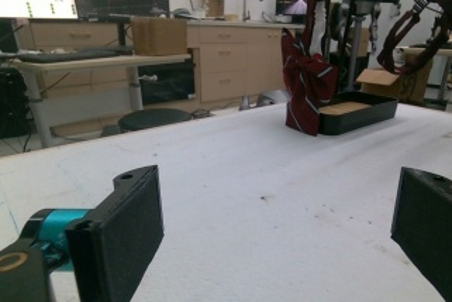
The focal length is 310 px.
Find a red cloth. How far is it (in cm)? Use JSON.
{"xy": [309, 74], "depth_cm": 39.8}
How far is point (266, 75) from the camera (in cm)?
338.3
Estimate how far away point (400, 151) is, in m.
0.381
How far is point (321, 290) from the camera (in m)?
0.175
